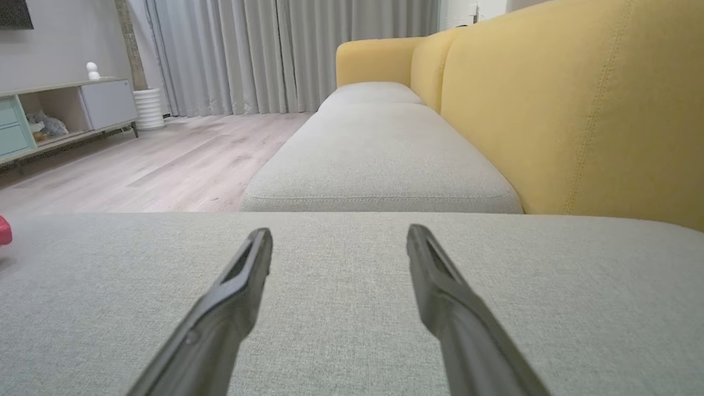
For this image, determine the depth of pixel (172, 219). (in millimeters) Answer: 465mm
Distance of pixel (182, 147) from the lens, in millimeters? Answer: 2426mm
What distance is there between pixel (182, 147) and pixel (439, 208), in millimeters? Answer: 2333mm
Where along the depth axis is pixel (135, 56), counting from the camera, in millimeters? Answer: 2897mm
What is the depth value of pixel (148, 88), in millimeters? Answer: 3104mm
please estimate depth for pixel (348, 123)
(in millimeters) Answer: 1070mm
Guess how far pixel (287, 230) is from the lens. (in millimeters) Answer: 408mm
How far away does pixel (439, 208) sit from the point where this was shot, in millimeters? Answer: 611mm
